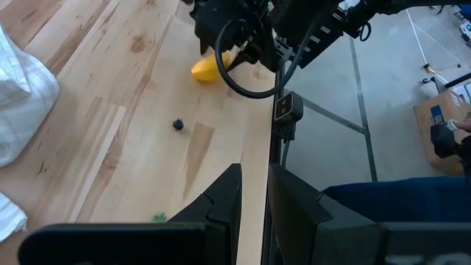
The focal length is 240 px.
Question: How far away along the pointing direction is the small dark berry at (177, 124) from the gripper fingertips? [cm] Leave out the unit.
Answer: 22.2

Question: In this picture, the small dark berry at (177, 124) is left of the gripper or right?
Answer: left

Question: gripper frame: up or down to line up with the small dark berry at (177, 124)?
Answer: down

